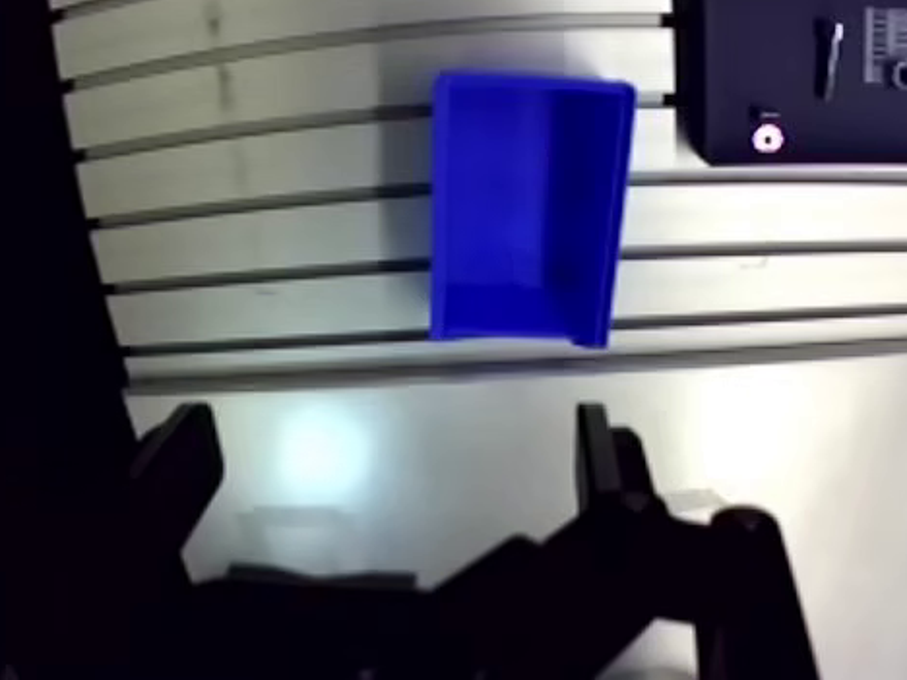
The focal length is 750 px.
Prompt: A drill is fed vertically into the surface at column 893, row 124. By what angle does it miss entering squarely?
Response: Around 3°

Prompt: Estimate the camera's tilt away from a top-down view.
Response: Around 24°

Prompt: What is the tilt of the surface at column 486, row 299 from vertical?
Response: Around 21°

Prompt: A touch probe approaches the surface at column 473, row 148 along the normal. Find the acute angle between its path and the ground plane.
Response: Around 88°

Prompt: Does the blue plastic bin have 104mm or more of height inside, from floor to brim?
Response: No

